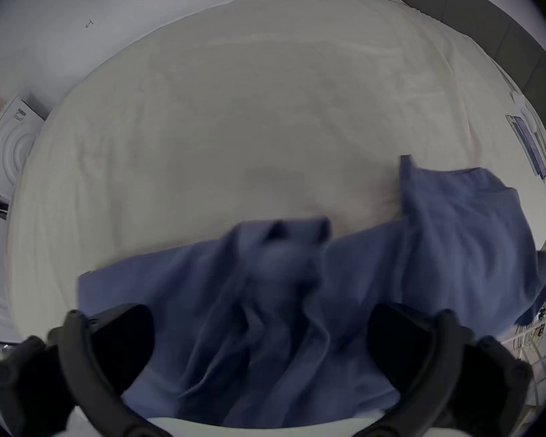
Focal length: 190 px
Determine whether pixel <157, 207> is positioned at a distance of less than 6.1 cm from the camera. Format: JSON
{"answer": false}

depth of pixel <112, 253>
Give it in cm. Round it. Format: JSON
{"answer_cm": 12}

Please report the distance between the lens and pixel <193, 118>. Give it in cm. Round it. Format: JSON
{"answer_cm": 16}

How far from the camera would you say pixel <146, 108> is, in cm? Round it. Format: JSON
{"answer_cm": 18}

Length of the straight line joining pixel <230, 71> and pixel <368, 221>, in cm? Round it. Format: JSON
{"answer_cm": 22}

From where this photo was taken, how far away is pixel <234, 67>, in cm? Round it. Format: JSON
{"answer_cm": 18}

